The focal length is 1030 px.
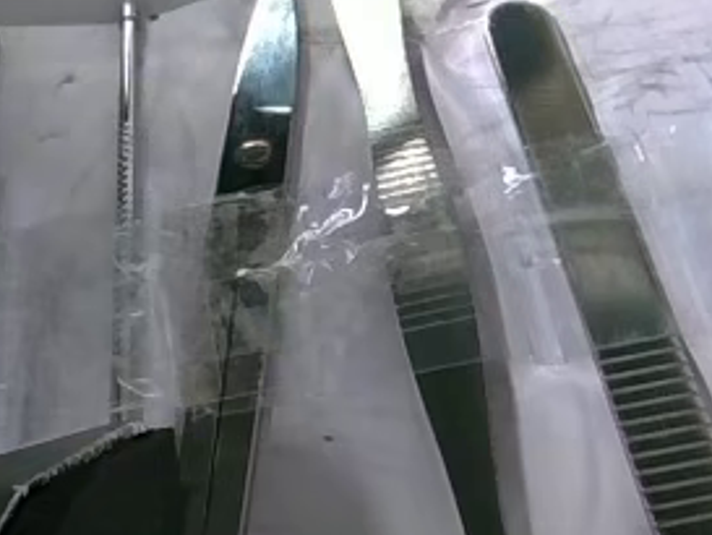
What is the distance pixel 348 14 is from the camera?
0.508ft

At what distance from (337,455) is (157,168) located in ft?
0.172

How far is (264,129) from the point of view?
14.1cm

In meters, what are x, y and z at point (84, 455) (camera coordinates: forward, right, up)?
(0.088, -0.023, -0.016)

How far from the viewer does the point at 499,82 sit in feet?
0.465

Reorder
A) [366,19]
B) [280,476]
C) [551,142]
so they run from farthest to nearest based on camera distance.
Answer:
[366,19] > [551,142] > [280,476]

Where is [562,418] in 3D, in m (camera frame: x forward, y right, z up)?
(0.106, 0.022, -0.016)

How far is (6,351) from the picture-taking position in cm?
12.2

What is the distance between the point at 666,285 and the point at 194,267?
5.6cm

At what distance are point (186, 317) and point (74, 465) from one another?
0.129 feet

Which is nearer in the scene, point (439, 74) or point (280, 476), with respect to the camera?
point (280, 476)

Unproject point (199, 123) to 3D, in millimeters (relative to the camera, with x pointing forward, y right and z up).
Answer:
(144, -21, 19)

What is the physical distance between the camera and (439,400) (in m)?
0.109

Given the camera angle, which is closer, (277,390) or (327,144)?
(277,390)

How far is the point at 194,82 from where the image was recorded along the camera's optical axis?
151 mm

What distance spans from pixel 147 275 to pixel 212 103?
3.2 centimetres

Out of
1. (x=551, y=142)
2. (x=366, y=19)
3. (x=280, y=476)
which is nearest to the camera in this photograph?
(x=280, y=476)

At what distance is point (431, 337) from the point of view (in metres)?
0.115

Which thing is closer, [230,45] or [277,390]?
[277,390]

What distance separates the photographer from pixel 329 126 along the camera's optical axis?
140mm

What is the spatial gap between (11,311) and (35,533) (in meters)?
0.059

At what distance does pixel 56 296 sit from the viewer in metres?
0.127

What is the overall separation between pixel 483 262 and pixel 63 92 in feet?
0.230
